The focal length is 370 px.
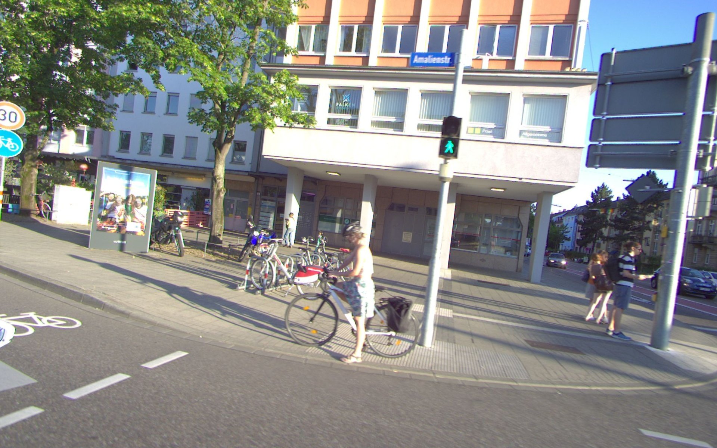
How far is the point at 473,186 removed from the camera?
58.3 feet

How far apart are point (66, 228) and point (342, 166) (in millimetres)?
11323

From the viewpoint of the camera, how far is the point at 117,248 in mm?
10322

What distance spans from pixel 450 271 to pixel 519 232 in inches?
324

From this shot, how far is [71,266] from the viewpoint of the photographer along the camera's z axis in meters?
7.20

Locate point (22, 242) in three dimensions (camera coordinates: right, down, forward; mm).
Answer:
(-8721, 210, 9521)

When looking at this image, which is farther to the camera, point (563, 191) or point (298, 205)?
point (298, 205)

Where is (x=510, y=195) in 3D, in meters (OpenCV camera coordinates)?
(7.87, -1.94, 19.28)

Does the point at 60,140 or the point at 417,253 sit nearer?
the point at 417,253

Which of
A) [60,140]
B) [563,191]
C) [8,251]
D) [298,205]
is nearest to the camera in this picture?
[8,251]

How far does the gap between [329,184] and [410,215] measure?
5.54 metres

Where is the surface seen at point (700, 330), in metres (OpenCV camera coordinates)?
(9.88, 2.69, 10.70)

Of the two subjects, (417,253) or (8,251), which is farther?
(417,253)

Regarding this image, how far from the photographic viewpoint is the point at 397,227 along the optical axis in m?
22.5

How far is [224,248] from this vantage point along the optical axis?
14.3 metres

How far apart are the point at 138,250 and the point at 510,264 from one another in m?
18.4

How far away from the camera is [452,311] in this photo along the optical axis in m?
8.37

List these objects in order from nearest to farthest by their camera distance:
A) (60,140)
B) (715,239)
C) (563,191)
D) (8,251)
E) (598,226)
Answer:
(8,251) < (563,191) < (60,140) < (715,239) < (598,226)

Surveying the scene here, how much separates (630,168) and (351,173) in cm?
1267

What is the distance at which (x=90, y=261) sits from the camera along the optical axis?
26.3 feet

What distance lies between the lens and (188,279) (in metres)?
7.52

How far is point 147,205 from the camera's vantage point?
414 inches

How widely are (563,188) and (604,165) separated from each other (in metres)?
7.60
